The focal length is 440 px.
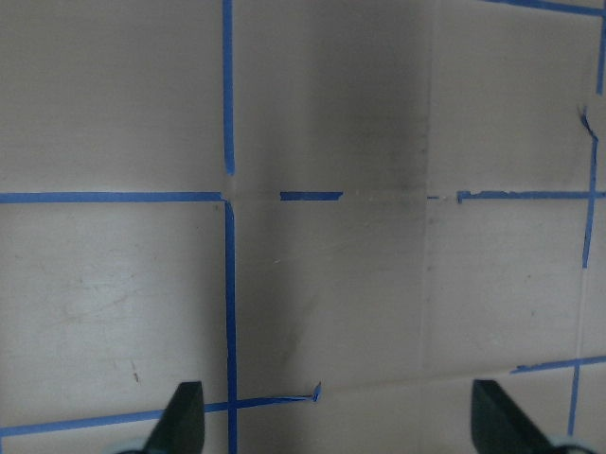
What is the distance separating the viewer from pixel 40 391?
0.450m

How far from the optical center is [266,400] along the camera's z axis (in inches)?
20.16

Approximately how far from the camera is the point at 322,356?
524mm

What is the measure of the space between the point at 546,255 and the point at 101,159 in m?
0.562

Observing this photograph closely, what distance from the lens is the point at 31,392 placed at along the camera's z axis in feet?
1.470

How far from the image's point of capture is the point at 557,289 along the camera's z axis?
0.602 metres

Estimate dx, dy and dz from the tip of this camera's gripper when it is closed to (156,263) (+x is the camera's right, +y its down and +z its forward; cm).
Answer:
(-17.1, -2.0, 30.4)

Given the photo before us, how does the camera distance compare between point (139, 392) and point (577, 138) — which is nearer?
point (139, 392)

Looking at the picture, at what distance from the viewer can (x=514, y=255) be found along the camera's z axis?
577 millimetres

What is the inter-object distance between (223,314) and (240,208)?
120mm

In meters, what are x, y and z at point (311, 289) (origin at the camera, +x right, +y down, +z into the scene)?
(0.006, 0.074, 0.511)

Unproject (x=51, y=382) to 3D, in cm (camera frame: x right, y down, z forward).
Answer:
(-26.4, 16.2, 45.1)

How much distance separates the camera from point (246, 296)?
493mm

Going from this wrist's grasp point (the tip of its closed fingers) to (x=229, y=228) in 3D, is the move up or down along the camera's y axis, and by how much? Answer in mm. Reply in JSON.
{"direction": "up", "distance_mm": 57}

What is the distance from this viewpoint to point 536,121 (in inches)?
22.16

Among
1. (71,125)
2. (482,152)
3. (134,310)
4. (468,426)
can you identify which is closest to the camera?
(71,125)

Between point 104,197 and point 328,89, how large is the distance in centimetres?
26.4

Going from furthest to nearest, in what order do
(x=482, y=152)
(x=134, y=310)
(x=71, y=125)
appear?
1. (x=482, y=152)
2. (x=134, y=310)
3. (x=71, y=125)

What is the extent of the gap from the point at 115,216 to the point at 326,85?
0.265 metres

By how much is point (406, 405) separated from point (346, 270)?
0.200 m

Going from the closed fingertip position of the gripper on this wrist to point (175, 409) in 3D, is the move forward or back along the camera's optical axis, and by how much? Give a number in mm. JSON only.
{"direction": "back", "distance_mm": 36}

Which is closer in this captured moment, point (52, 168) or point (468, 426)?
point (52, 168)

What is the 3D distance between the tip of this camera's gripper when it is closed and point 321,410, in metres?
0.405

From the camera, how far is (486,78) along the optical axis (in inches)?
21.19

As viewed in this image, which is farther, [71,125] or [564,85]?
[564,85]

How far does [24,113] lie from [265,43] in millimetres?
249

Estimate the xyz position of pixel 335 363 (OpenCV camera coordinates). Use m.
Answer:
(0.035, 0.166, 0.529)
